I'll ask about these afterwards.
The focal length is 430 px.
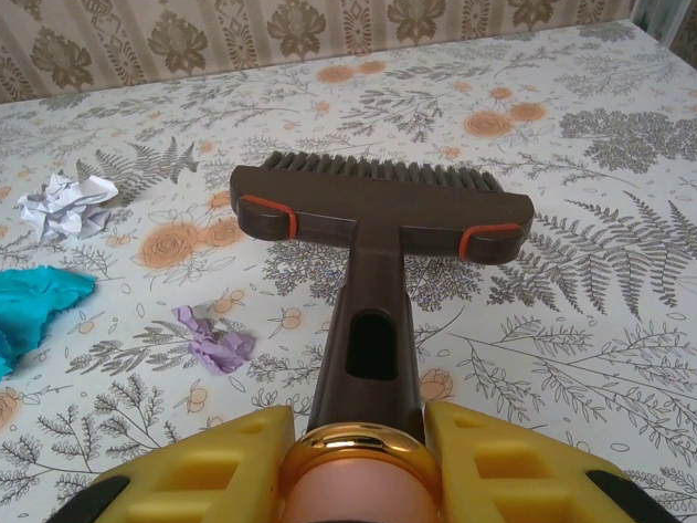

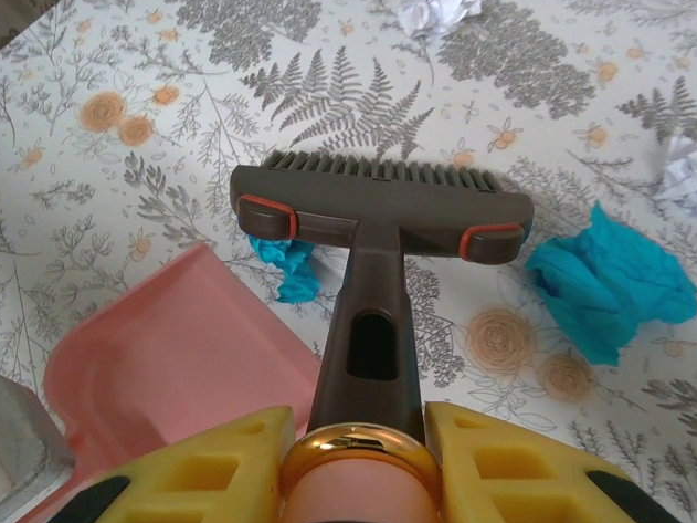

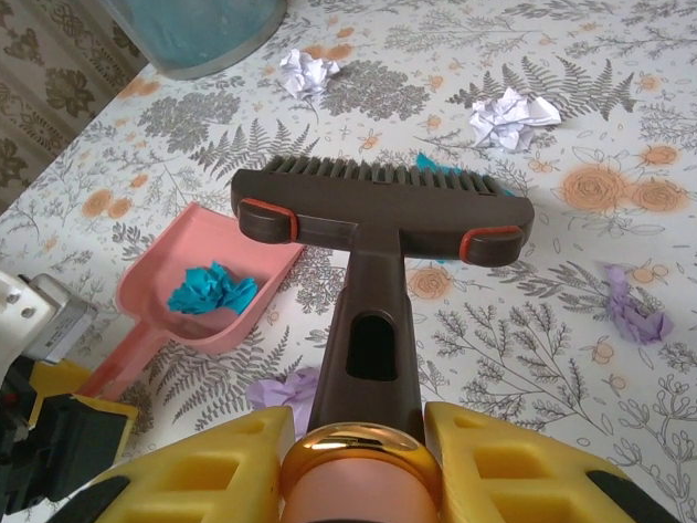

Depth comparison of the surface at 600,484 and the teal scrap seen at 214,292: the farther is the teal scrap seen at 214,292.
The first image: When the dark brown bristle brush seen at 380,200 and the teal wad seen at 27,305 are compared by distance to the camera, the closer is the dark brown bristle brush.
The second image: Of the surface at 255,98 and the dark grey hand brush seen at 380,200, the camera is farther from the surface at 255,98.
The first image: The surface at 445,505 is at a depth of 66 mm.
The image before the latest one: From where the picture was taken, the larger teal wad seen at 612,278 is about 251 mm away.
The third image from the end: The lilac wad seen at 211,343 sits 242 mm from the camera.
